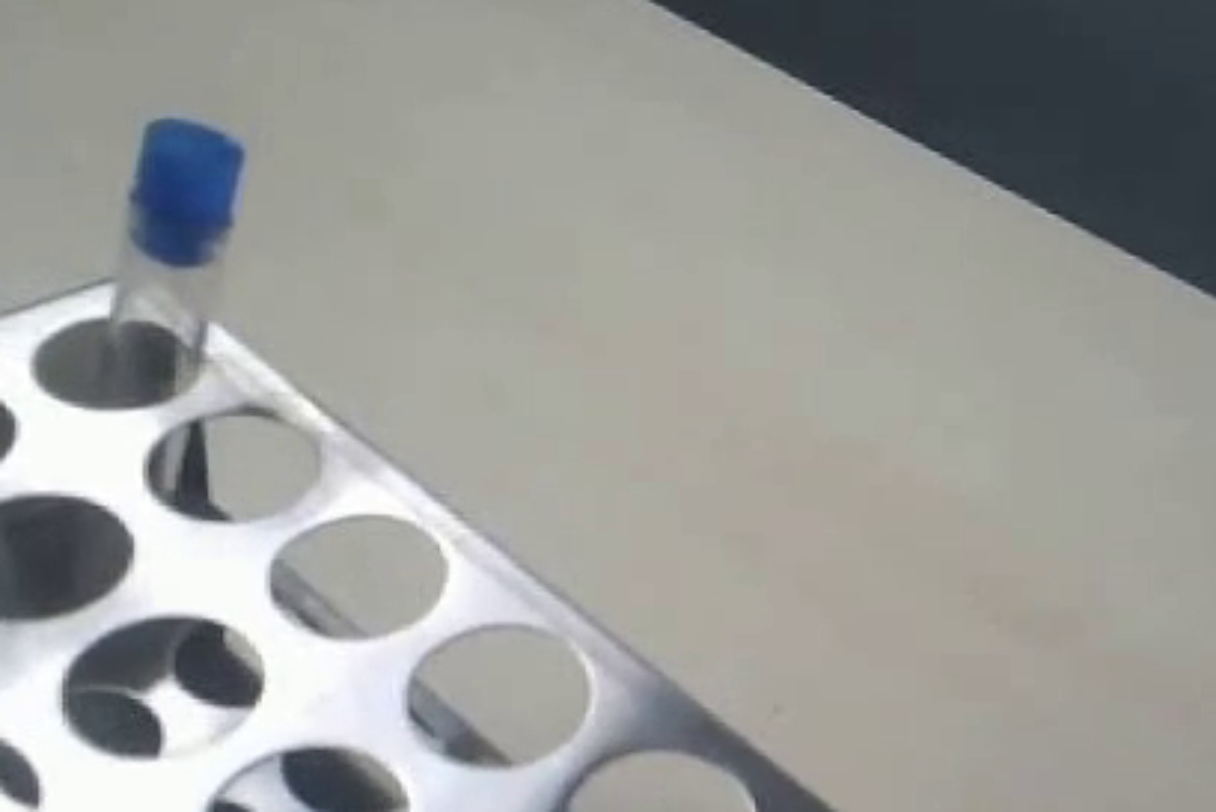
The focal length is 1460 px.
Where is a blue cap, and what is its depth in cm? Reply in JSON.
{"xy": [188, 162], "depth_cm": 18.3}
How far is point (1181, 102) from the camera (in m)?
0.75
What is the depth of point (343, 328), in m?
0.36
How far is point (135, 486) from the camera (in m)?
0.19
